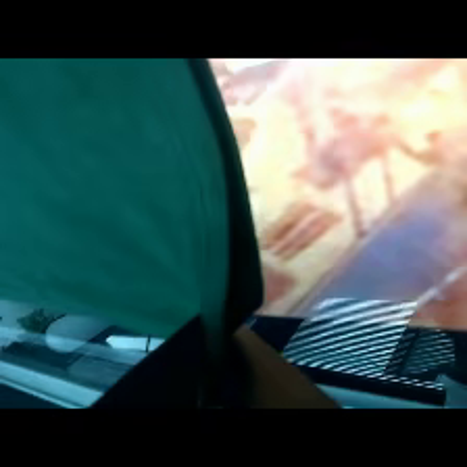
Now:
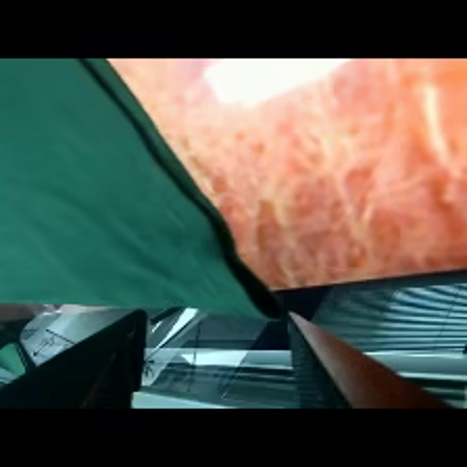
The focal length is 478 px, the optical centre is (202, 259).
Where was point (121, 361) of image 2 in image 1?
on the gripper
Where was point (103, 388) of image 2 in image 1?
on the gripper
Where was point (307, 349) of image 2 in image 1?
on the gripper
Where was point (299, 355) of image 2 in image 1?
on the gripper
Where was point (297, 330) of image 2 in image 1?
on the gripper
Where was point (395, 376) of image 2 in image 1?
on the gripper
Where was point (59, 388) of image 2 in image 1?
on the gripper
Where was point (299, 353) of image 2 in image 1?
on the gripper
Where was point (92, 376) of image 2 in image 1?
on the gripper
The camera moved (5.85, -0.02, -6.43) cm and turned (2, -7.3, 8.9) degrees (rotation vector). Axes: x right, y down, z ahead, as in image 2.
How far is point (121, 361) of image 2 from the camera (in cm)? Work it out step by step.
In image 1: it moves with the camera, so can't triangulate
Estimated depth ≈ 13.7 cm
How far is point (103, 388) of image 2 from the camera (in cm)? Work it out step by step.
In image 1: it moves with the camera, so can't triangulate
Estimated depth ≈ 12.3 cm
